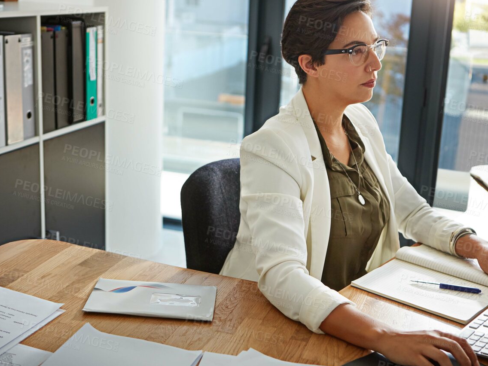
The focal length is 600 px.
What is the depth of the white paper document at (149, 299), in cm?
124.2
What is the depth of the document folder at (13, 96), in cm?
199.8
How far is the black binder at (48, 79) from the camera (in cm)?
217.2
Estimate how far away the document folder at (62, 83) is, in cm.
224.6
